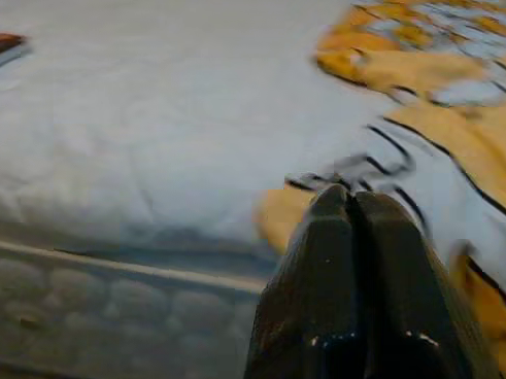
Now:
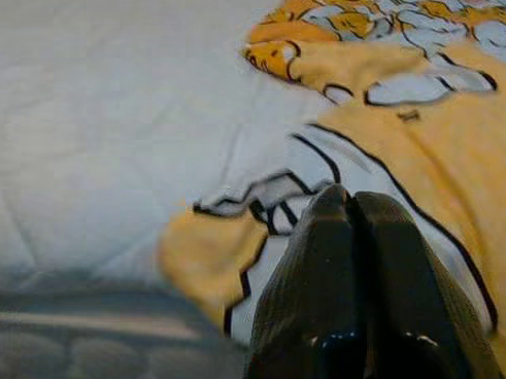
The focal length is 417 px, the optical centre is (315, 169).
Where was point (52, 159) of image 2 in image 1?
[163, 139]
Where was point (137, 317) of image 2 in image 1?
[233, 273]
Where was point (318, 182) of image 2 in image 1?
[392, 165]
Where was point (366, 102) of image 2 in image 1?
[430, 102]
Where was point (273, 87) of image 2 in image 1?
[343, 87]
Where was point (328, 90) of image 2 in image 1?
[394, 91]
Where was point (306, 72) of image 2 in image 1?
[372, 76]
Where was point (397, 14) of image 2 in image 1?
[452, 28]
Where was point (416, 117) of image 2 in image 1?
[478, 116]
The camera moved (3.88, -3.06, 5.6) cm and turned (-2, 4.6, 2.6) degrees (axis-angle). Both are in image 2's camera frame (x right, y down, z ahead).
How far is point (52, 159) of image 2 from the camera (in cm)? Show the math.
Match in image 1: (163, 139)
Lens distortion: small
With the camera's turn undone = (163, 139) rotated by (2, -4.6, -2.6) degrees = (122, 131)
Shift in x = 122 − 52 = 70 px
Pixels from centre = 122 − 315 = -193 px
Depth = (focal length × move right − pixels from centre × move ahead) / shift = (417 × 3.88 − (-193) × 5.6) / 70 = (1617.96 − (-1080.8)) / 70 = 2698.76 / 70 = 38.6 cm
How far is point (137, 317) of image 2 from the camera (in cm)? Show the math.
Match in image 1: (233, 273)
Lens distortion: small
With the camera's turn undone = (233, 273) rotated by (2, -4.6, -2.6) degrees = (203, 264)
Shift in x = 203 − 137 = 66 px
Pixels from centre = 203 − 315 = -112 px
Depth = (focal length × move right − pixels from centre × move ahead) / shift = (417 × 3.88 − (-112) × 5.6) / 66 = (1617.96 − (-627.2)) / 66 = 2245.16 / 66 = 34.0 cm
